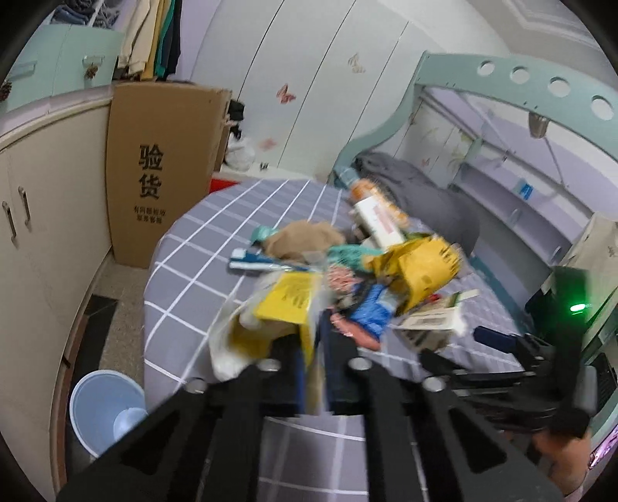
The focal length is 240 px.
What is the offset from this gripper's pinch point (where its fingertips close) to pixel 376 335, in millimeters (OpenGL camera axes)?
(53, -27, -49)

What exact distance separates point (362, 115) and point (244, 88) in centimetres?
80.2

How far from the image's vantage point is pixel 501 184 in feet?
4.552

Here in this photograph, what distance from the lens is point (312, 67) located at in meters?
1.122

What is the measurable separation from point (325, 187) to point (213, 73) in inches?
49.46

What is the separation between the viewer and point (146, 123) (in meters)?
0.579

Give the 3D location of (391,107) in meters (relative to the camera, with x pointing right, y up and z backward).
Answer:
(0.574, 1.071, -1.372)

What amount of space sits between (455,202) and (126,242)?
1827 mm

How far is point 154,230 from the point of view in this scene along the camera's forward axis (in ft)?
2.803

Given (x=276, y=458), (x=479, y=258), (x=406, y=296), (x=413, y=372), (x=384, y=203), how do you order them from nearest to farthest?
(x=276, y=458) → (x=413, y=372) → (x=406, y=296) → (x=384, y=203) → (x=479, y=258)

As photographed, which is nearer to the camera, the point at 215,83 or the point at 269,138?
the point at 215,83

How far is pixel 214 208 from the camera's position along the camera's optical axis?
0.263m

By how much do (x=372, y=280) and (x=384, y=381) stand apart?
16.3 cm

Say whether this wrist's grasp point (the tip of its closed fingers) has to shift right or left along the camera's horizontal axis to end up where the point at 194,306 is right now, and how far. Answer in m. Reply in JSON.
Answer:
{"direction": "left", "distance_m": 0.084}

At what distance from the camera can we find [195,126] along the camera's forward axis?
0.654 metres

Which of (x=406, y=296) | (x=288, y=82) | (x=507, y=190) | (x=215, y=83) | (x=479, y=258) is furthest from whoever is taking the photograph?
(x=479, y=258)

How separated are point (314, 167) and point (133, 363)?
5.094 feet

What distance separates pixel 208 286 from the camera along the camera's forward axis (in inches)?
6.86

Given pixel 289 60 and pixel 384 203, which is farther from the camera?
pixel 289 60

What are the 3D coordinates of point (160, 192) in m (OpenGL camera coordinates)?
(-0.586, 0.256, -0.765)

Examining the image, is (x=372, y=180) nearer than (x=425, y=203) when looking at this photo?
No

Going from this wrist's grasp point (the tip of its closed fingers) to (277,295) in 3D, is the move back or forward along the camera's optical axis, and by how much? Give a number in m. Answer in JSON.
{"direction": "back", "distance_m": 0.019}

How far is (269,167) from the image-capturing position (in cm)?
147.8

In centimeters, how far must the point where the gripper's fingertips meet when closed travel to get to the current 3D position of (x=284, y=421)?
6.4

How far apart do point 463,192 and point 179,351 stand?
7.558 ft

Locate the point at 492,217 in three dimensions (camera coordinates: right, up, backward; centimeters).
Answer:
(147.2, 32.7, -149.4)

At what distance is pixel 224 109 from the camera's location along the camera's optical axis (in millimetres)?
750
